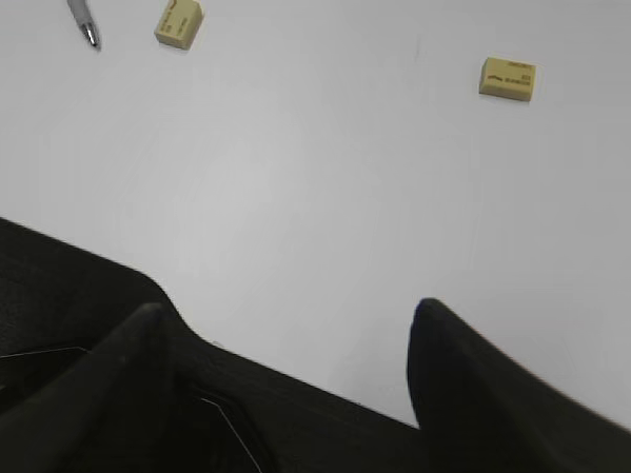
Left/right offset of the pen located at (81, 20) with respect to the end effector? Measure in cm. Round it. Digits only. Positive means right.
-14
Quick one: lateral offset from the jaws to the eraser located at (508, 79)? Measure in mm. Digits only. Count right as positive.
146
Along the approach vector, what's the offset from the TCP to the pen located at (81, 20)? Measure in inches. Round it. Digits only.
12
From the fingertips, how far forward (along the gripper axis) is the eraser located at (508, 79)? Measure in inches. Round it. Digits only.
10
